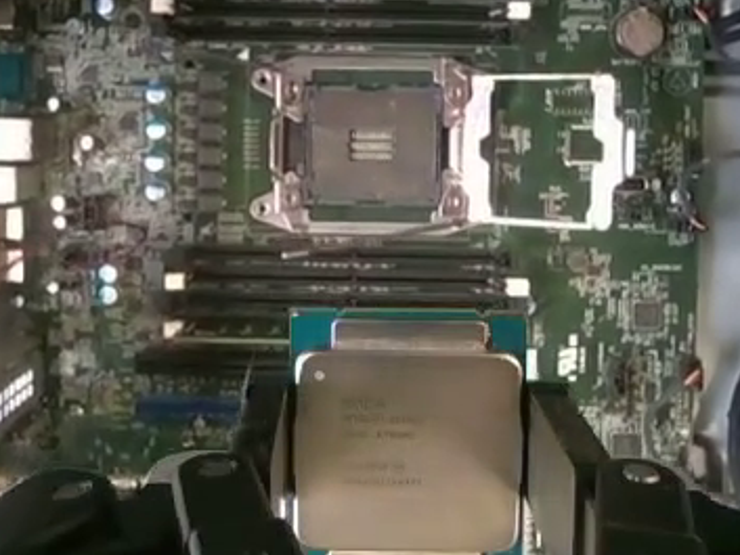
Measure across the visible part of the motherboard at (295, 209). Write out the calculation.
True size ≈ 27.9 cm
Edge pixels: (48, 206), (697, 214)
Apparent size = sqrt((697 - 48)^2 + (214 - 206)^2) = 649 px
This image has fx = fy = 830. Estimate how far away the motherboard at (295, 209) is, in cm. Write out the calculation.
Depth = focal length * true size / apparent size = 830 * 27.9 / 649 = 35.7 cm
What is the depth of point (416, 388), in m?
0.157
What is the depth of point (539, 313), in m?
0.363
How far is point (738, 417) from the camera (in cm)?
36.6
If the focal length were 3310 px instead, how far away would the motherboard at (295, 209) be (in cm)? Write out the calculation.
Depth = focal length * true size / apparent size = 3310 * 27.9 / 649 = 142.3 cm
